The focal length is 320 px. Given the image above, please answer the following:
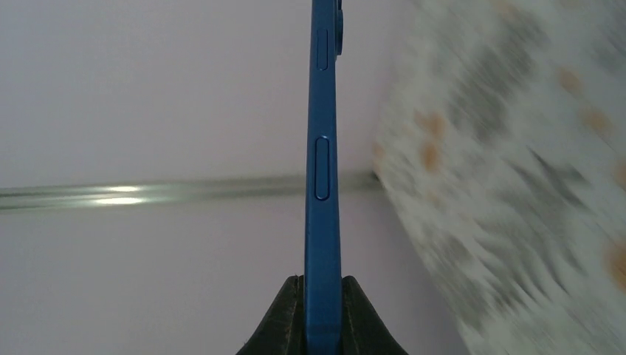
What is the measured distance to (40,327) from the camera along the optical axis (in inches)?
14.91

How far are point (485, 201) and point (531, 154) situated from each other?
69 mm

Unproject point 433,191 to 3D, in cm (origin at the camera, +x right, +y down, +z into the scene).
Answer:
(15.0, 1.8, 40.1)

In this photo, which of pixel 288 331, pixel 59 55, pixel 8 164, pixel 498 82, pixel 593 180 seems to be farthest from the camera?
pixel 8 164

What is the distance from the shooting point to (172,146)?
1.693 feet

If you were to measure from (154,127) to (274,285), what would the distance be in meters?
0.30

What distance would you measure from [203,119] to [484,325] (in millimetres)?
455

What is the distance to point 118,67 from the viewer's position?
0.42 m

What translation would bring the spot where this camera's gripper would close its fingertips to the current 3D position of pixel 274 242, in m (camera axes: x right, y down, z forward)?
(-0.064, 0.069, 0.409)

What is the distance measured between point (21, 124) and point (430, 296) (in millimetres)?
626

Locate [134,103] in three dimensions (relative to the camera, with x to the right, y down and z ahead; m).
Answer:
(-0.260, -0.106, 0.459)

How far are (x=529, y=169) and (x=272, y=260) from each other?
34.8 centimetres

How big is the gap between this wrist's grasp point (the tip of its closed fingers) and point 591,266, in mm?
225

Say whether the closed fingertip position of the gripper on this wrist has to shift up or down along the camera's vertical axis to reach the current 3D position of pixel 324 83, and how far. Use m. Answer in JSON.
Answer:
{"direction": "up", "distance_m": 0.063}

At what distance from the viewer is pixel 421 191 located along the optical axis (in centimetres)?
43.0

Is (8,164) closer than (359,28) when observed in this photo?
No

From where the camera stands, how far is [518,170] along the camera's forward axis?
0.894ft

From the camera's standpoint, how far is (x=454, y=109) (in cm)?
35.3

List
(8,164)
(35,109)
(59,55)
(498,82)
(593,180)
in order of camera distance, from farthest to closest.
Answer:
(8,164) → (35,109) → (59,55) → (498,82) → (593,180)

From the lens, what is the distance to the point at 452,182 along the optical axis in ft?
1.19

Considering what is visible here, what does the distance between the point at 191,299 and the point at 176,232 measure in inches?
4.79

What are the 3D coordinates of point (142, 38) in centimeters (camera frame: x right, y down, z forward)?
(-22.1, -17.7, 40.7)

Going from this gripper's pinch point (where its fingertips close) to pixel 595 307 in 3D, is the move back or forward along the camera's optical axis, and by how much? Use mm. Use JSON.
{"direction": "forward", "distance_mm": 120}

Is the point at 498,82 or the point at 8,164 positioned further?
the point at 8,164

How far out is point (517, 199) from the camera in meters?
0.27

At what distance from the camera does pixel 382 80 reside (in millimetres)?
508

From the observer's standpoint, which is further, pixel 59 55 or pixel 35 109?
pixel 35 109
